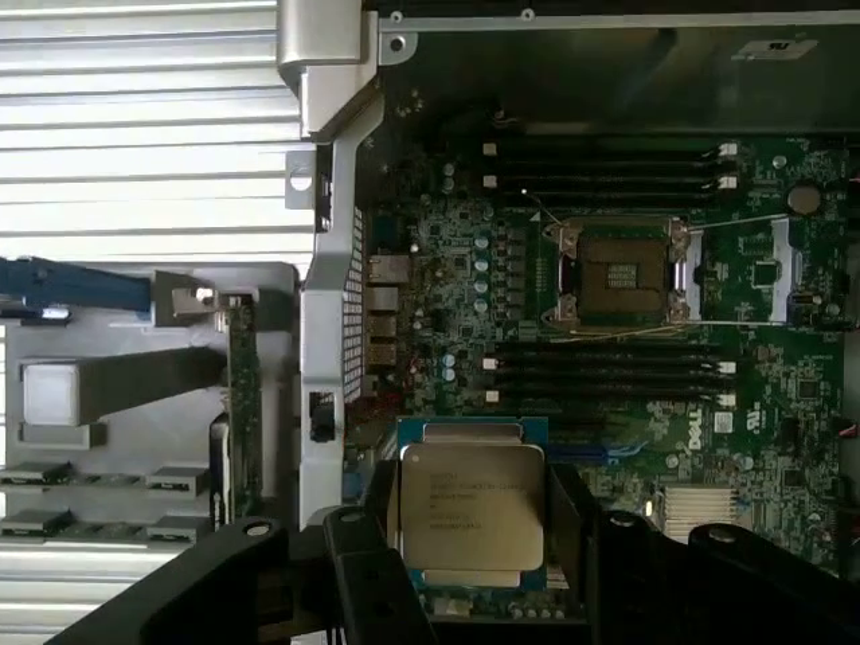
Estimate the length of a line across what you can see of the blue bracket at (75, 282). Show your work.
Real size ~ 2.2 cm
Endpoints: (74, 306), (76, 265)
Size in pixels = sqrt((76 - 74)**2 + (306 - 265)**2) = 41 px
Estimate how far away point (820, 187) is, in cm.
33.8
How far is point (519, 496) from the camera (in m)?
0.135
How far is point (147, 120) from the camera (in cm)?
38.5
